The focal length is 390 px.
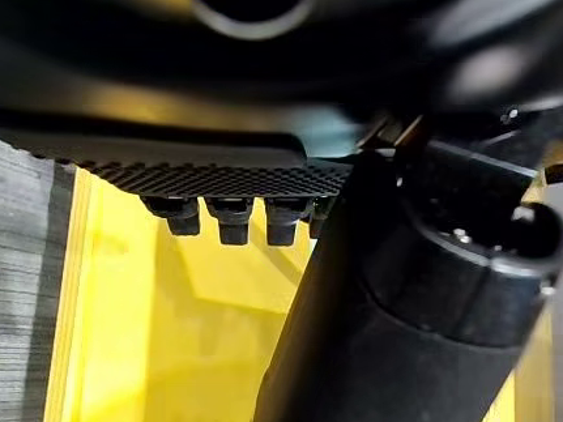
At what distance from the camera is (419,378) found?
0.072 m

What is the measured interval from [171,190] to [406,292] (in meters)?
0.065

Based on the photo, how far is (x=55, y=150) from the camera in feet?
0.219

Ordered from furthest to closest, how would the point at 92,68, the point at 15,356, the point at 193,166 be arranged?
1. the point at 15,356
2. the point at 193,166
3. the point at 92,68

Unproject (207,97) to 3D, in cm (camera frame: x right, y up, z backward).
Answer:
(-1.2, 1.7, -6.4)

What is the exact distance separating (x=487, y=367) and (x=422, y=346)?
12 millimetres

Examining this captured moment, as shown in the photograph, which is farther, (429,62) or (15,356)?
(15,356)

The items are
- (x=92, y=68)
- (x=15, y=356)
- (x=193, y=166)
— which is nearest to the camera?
(x=92, y=68)

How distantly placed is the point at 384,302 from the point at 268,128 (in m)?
0.037

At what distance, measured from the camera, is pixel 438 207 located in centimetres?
6.8

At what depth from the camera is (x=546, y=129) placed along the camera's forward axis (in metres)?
0.066

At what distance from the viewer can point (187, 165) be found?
84 millimetres

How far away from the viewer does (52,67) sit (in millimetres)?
55

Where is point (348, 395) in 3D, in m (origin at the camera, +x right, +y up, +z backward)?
(0.014, -0.037, -0.076)

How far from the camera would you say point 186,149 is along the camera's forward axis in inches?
2.87

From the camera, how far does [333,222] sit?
8.0cm

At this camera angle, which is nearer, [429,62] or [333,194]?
[429,62]

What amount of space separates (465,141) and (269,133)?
3.2 cm

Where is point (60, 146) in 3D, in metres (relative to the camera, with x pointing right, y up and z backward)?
(-0.036, 0.010, -0.066)

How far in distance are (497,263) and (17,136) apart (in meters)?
0.078

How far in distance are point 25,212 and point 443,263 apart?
28.76 inches

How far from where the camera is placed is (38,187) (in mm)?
669
